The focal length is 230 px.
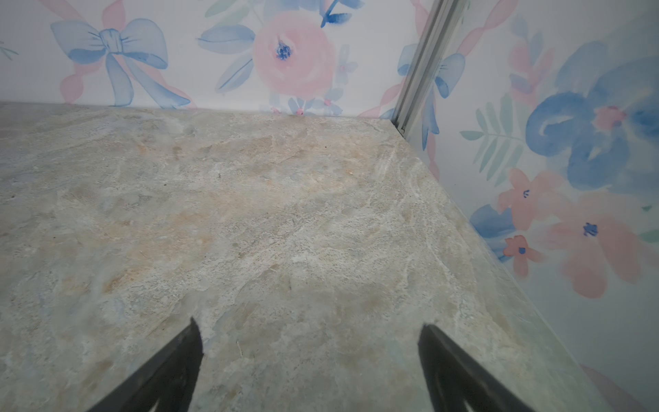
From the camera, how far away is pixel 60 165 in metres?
0.270

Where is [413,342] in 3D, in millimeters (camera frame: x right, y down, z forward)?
(85, 106, 192)

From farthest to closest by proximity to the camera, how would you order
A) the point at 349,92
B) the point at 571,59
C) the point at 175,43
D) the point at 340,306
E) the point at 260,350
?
the point at 349,92 > the point at 175,43 > the point at 571,59 > the point at 340,306 > the point at 260,350

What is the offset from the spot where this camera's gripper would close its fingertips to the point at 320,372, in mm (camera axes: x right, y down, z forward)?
(7, 64, 75)

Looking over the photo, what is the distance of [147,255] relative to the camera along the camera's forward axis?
0.212m

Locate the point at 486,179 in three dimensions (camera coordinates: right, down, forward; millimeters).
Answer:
(252, -36, 332)

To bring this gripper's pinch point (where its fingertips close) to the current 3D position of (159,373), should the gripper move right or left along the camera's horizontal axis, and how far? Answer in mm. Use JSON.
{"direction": "left", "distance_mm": 42}

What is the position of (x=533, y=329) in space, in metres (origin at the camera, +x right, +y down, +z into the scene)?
(0.204, 0.106, 0.212)

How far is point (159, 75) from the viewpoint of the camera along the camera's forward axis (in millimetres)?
381

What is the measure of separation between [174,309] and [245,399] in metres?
0.085

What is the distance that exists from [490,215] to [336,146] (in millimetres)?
243

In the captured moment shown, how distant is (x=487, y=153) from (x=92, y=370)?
1.538 feet

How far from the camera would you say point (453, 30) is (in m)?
0.377

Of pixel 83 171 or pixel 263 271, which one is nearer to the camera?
pixel 263 271

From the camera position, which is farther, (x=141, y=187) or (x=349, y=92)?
(x=349, y=92)

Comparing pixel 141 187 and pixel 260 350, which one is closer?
pixel 260 350

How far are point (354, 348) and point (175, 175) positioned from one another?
0.264 metres

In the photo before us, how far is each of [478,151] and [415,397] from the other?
32.1 centimetres

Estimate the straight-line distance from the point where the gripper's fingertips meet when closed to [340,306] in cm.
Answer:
11.7

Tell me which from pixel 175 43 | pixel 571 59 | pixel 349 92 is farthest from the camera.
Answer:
pixel 349 92

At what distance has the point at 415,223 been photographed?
0.282 m

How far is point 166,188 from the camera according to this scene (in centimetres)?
26.8

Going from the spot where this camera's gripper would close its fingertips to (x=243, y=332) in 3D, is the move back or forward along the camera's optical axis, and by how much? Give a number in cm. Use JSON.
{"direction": "forward", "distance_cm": 8.7}

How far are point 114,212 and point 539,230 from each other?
1.551ft

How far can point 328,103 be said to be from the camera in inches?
18.18

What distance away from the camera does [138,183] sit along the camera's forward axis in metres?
0.267

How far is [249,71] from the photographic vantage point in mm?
401
